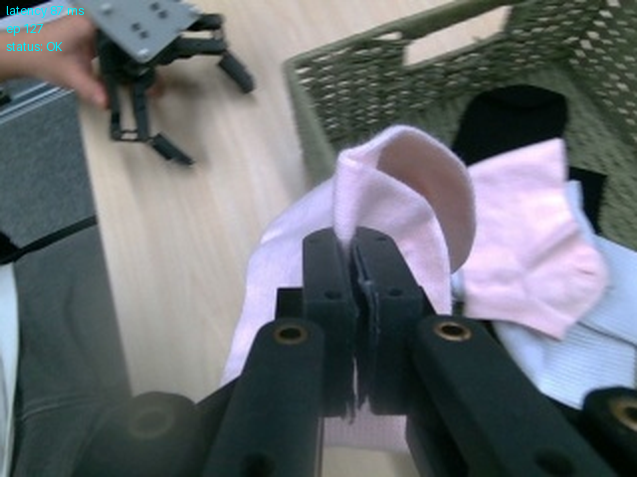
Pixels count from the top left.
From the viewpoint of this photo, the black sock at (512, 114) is 36.5 centimeters away.
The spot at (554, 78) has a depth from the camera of 38.6 centimeters.
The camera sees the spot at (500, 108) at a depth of 36.9 centimeters.
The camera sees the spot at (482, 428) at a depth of 5.2 centimeters.
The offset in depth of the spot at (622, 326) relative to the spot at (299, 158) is -9.6 centimeters.
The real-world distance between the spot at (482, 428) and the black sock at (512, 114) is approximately 36.6 centimeters.
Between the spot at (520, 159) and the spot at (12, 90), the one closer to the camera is the spot at (520, 159).
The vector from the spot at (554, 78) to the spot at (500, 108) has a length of 6.5 centimeters.
